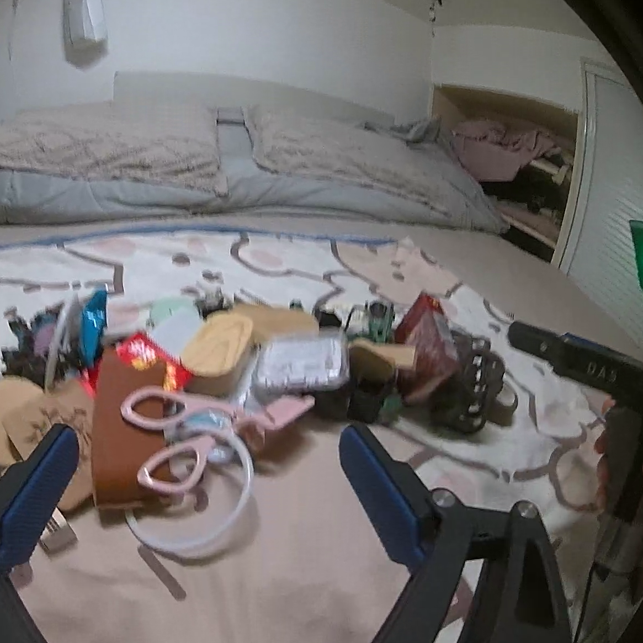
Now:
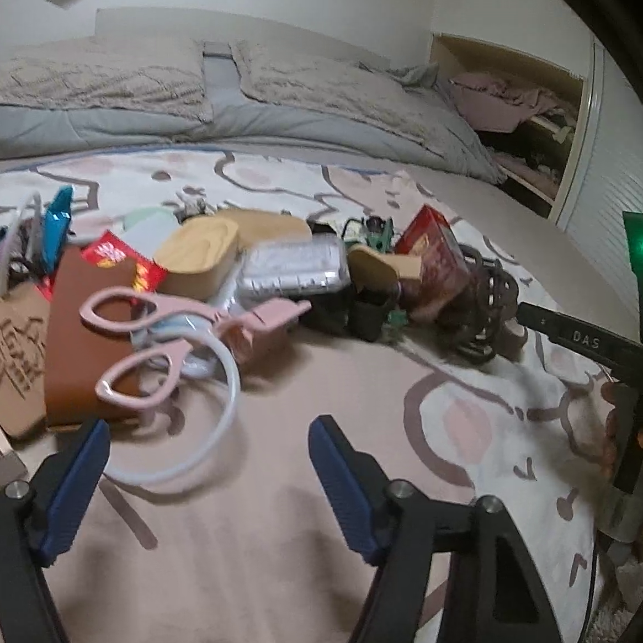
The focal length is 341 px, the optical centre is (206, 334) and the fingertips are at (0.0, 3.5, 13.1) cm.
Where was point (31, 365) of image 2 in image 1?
[77, 450]
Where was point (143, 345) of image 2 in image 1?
[174, 439]
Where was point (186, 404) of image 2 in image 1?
[209, 486]
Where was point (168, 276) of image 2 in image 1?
[194, 378]
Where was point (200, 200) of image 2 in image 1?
[218, 290]
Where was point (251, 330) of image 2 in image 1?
[264, 428]
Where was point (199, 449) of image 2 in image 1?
[221, 523]
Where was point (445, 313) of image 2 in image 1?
[436, 394]
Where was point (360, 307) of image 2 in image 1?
[359, 396]
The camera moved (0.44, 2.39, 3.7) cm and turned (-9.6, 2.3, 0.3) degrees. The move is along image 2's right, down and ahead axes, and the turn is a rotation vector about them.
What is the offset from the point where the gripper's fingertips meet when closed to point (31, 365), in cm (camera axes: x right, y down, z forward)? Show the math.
Match in image 1: (77, 450)
Lens distortion: too large to triangulate
Depth ≈ 16.0 cm
Right of the camera ≈ -9.1 cm
Down from the camera ≈ 1.6 cm
Offset = (right, down, depth) - fingertips = (-9.1, 1.6, 16.0) - (0.0, 3.5, 13.1) = (-9.1, -1.9, 2.9) cm
Between the fingers? no
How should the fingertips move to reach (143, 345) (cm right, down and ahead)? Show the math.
Match in image 1: (174, 439)
Lens distortion: too large to triangulate
Depth ≈ 17.1 cm
Right of the camera = (x - centre x) · depth / focal length = (143 - 206) · 17.1 / 341 = -3.2 cm
Down from the camera = (y - centre y) · depth / focal length = (345 - 334) · 17.1 / 341 = 0.6 cm
Offset = (right, down, depth) - fingertips = (-3.2, 0.6, 17.1) - (0.0, 3.5, 13.1) = (-3.2, -2.9, 4.0) cm
Between the fingers? no
